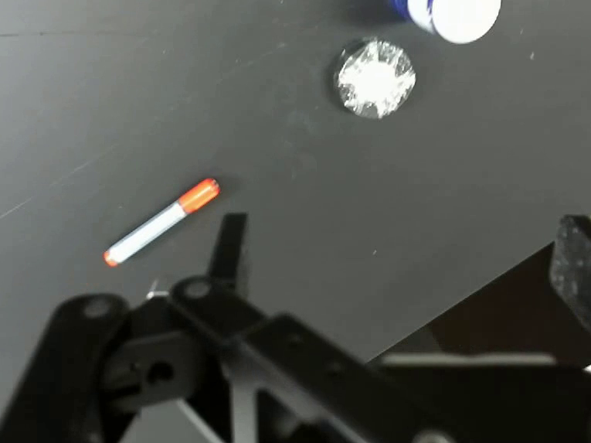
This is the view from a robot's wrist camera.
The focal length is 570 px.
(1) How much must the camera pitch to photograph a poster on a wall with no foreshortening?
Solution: 59 degrees.
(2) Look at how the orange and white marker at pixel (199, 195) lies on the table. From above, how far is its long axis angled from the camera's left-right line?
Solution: 35 degrees.
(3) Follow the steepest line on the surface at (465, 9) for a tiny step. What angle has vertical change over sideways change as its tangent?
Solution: 4 degrees.
